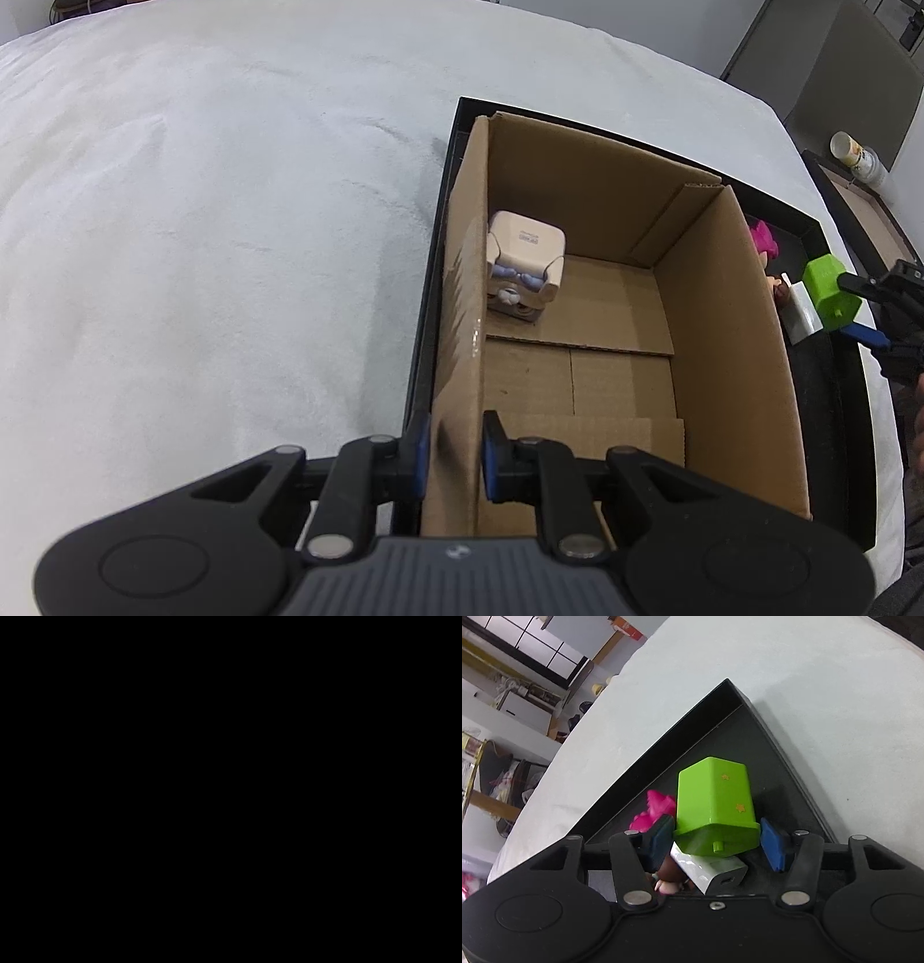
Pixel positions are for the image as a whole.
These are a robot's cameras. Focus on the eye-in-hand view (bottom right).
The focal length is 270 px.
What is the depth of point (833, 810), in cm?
16.1
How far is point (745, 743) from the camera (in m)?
0.229
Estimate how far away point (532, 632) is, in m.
2.289
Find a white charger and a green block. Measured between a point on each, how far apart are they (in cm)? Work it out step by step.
White charger: at (713, 873), depth: about 14.2 cm
Green block: at (713, 803), depth: about 12.8 cm
Difference in the image plane: about 4.3 cm
Depth difference = 14.2 - 12.8 = 1.4 cm
Total distance = sqrt(difference in the image plane^2 + depth difference^2) = sqrt(4.3^2 + 1.4^2) = 4.5 cm
